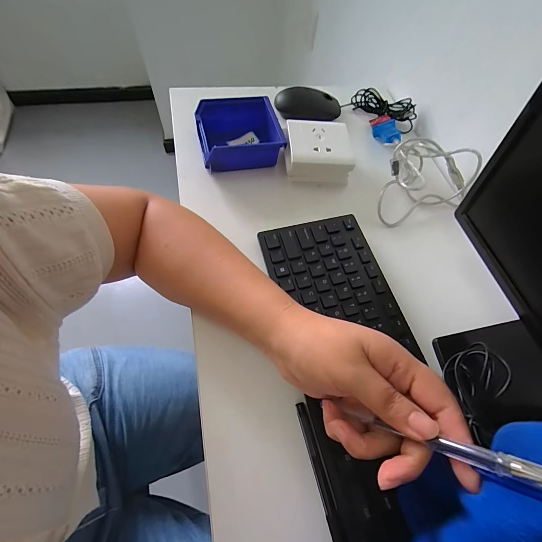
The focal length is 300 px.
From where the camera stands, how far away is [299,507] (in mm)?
238

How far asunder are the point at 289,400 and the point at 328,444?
0.049 meters

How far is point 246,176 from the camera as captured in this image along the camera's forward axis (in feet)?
1.423

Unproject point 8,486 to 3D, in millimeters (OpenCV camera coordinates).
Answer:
(-186, 153, 214)

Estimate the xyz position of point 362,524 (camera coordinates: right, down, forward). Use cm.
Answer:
(7.1, 19.6, 22.8)

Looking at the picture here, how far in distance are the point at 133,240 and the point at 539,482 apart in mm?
345

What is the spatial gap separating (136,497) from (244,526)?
1.077 feet

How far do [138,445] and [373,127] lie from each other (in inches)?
23.61

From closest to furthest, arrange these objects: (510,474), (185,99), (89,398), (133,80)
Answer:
(510,474) → (89,398) → (185,99) → (133,80)

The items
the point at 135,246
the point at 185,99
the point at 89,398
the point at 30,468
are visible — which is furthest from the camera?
the point at 185,99

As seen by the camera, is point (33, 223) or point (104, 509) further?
point (104, 509)

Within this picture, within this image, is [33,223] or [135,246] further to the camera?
[135,246]

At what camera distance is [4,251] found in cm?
19.4

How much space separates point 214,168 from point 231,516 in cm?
38.7

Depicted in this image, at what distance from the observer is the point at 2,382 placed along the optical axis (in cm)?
21.0

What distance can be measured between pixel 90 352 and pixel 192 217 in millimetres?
329

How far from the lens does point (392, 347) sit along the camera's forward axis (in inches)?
7.65

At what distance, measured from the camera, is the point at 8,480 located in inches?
8.44

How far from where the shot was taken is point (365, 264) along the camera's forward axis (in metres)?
0.342

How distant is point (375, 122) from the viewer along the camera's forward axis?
1.626ft

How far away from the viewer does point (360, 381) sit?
0.185m

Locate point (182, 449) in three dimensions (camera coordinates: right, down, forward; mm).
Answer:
(-134, 272, 454)

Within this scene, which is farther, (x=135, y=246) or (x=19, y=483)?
(x=135, y=246)
